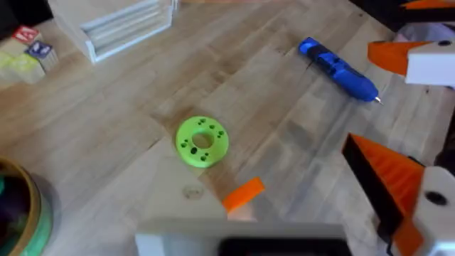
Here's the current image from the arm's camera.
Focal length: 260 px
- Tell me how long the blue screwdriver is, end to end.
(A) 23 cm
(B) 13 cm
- A
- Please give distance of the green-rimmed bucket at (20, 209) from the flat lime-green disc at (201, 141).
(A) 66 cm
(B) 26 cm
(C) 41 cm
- B
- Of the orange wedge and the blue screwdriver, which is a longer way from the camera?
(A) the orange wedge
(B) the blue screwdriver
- B
